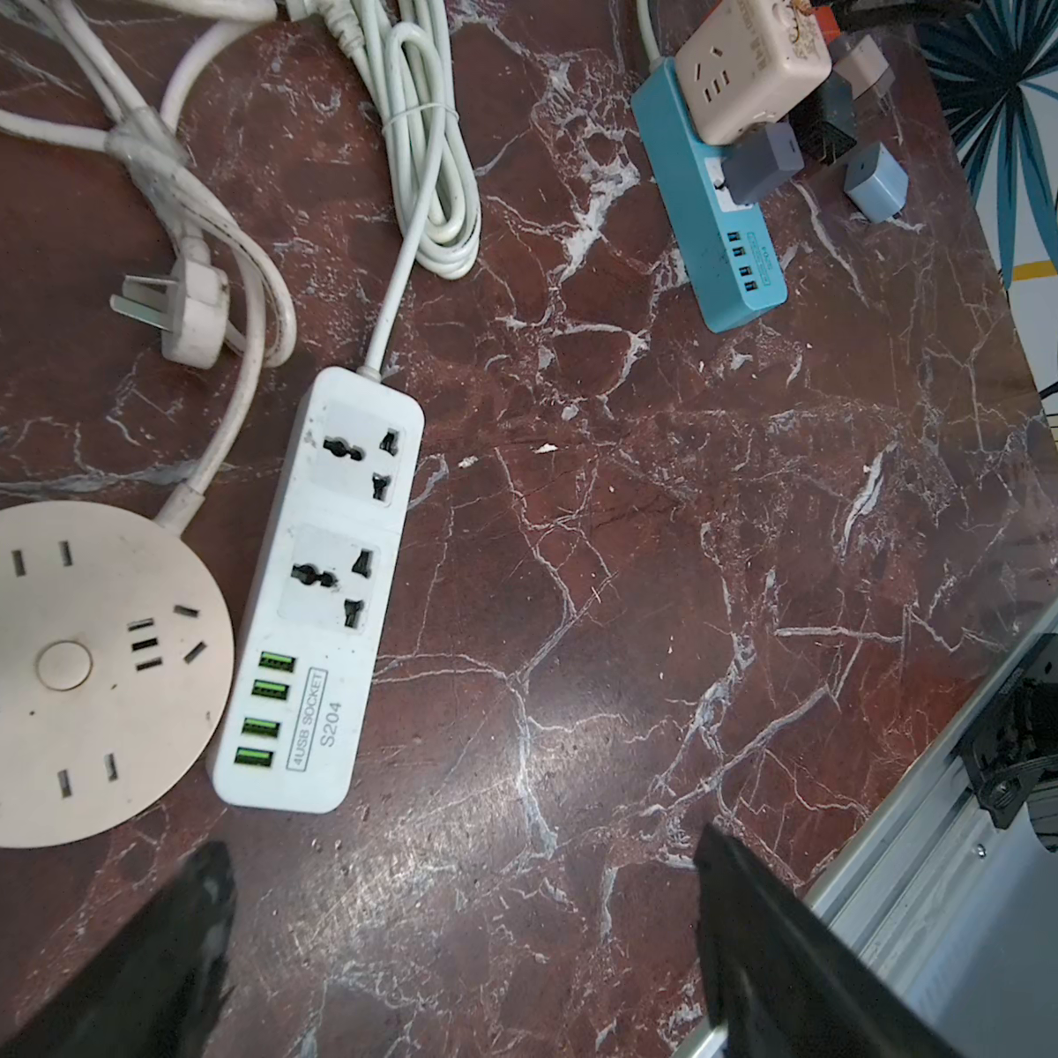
- 3 cm of clearance, enough for the white power strip at column 285, row 755? True or false?
- False
- What is the distance between the camera and the white power strip at column 285, row 755?
- 21.3 cm
